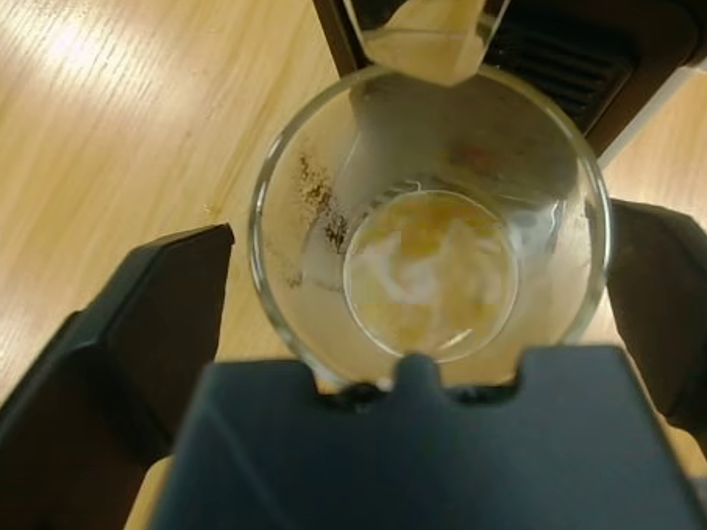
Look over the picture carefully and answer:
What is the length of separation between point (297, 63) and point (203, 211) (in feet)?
0.274

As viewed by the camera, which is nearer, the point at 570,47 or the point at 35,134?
the point at 570,47

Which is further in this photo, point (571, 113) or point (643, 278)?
point (571, 113)

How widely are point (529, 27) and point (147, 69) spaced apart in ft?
0.676

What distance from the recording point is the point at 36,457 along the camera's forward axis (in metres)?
0.068

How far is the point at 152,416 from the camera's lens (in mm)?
86

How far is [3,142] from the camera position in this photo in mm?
241

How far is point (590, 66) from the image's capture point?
0.298 ft

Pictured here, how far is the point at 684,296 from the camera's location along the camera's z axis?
7.6 centimetres

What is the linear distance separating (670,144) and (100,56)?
0.899ft

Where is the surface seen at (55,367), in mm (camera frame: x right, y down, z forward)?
(-43, 15, 72)

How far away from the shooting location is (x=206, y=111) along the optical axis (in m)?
0.228

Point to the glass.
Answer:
(292, 306)

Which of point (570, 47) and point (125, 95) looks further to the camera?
point (125, 95)

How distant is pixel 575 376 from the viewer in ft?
0.168

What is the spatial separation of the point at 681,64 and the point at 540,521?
0.293 feet

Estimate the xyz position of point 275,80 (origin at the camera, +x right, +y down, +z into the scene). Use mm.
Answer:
(-37, -88, 226)

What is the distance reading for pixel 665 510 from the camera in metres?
0.039
